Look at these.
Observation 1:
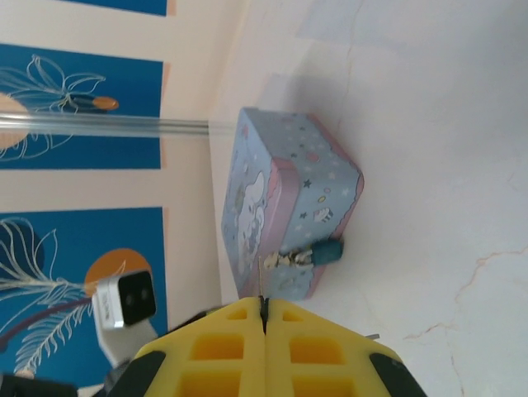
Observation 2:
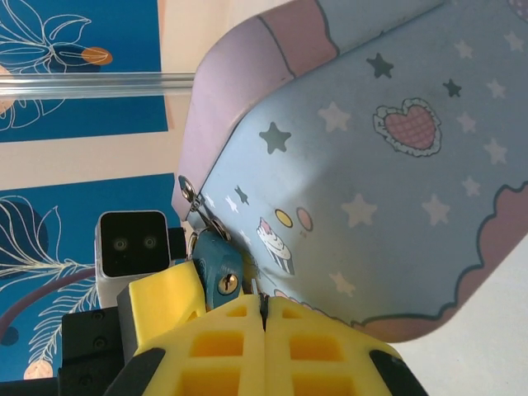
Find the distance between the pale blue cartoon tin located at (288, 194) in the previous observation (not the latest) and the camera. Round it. 23 cm
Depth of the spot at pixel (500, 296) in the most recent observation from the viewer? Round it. 16 cm
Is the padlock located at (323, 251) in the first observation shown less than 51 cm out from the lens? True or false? true
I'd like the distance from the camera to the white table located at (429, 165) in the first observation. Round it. 20 cm
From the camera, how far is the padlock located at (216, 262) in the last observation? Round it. 12 cm
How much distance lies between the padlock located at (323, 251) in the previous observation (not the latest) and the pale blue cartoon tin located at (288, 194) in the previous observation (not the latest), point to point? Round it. 7 cm
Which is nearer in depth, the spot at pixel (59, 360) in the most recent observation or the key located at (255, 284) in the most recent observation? the key located at (255, 284) in the most recent observation
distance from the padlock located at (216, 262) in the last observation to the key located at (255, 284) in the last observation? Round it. 2 cm
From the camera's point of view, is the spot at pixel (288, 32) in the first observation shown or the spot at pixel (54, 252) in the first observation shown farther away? the spot at pixel (54, 252) in the first observation shown
